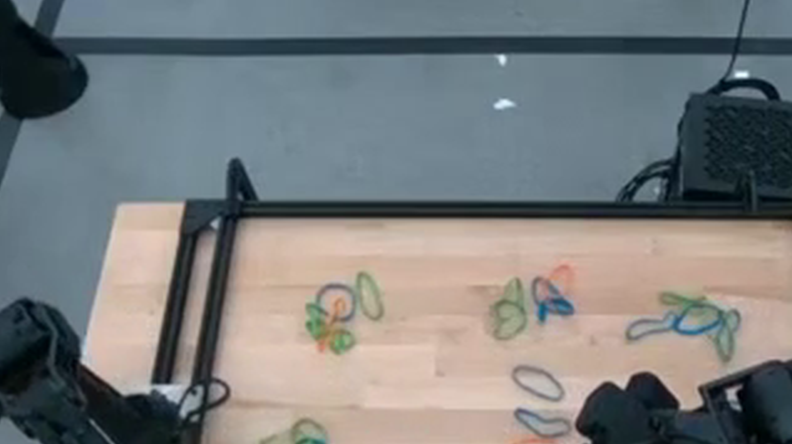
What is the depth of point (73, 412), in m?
0.64
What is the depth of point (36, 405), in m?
0.63
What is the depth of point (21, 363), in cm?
67.4
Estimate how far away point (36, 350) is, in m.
0.68
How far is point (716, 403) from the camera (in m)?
0.65
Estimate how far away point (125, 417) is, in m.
0.86
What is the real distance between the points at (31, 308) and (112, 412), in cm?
18.0
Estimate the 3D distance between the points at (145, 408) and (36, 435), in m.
0.27
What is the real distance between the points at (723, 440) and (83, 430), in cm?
52.0
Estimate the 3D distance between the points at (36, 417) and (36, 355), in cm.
7.5
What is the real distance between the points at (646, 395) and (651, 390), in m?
0.01
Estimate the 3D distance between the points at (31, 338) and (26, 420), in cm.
8.1
